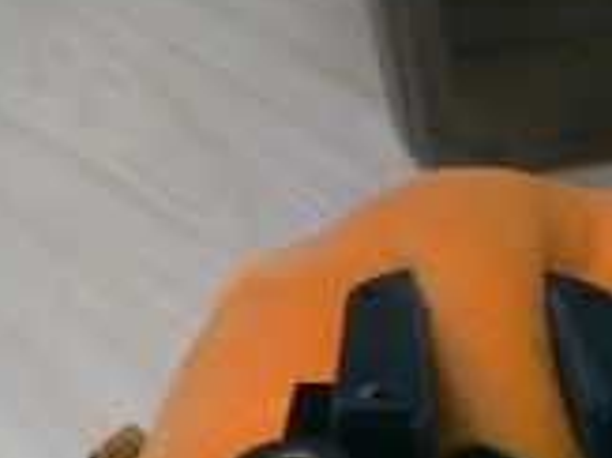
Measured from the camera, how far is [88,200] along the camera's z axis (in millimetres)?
298

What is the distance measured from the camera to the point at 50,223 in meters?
0.294

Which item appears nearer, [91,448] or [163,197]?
[91,448]

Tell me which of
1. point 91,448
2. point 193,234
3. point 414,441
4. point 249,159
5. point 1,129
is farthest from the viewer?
point 1,129

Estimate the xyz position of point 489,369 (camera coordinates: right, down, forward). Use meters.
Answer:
(0.020, 0.015, 0.085)

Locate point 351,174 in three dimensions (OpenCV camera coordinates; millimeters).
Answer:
(17, -19, 286)

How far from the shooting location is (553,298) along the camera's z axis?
0.094m

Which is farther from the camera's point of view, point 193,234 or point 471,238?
point 193,234

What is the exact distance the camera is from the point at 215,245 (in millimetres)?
272

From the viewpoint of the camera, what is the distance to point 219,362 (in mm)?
104

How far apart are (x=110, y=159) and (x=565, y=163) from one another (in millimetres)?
164

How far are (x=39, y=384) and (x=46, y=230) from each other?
66 millimetres

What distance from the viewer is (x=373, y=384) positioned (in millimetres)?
73

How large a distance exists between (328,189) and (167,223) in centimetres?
5.6

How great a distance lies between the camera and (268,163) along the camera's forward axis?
0.296m

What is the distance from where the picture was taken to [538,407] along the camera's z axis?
0.267ft

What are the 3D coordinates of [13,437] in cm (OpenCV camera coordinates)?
(-8.0, 5.8, 23.1)

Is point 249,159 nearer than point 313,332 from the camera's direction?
No

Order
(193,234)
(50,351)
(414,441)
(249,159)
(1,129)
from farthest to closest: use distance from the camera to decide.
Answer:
(1,129) > (249,159) > (193,234) > (50,351) > (414,441)

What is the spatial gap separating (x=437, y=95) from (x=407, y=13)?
0.029m

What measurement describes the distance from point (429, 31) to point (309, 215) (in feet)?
0.249

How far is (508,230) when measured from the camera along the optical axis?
0.109 metres
